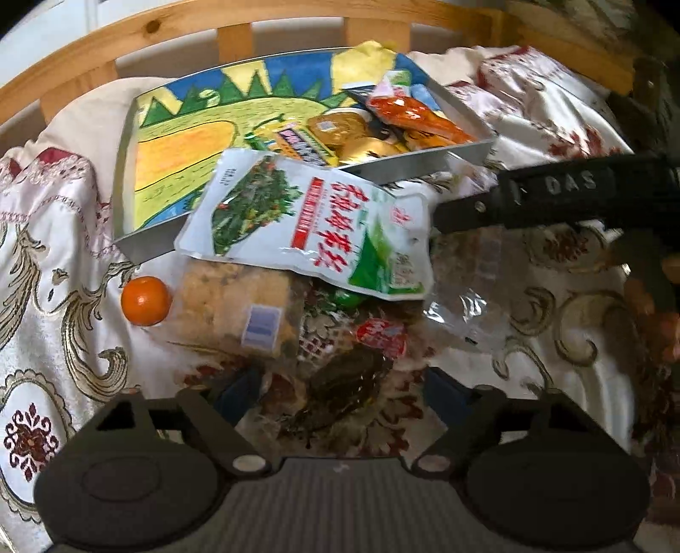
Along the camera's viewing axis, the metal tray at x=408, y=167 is 245 millimetres out.
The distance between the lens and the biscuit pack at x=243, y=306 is 151 millimetres.
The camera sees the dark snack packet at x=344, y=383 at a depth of 147 millimetres.
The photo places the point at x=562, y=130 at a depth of 280 millimetres.
